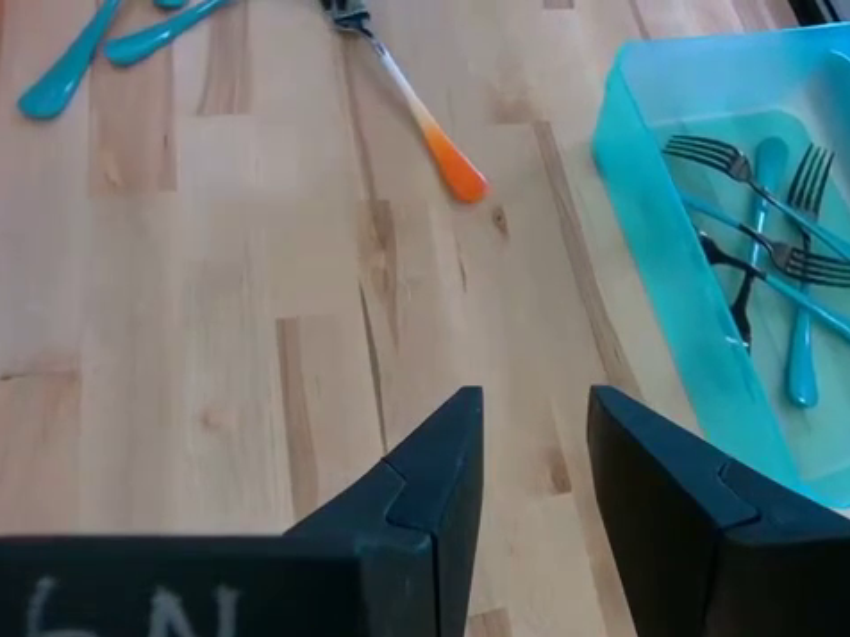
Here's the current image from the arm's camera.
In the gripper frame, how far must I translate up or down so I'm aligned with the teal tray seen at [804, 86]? Up: 6.6 centimetres
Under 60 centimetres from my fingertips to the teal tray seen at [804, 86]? Yes
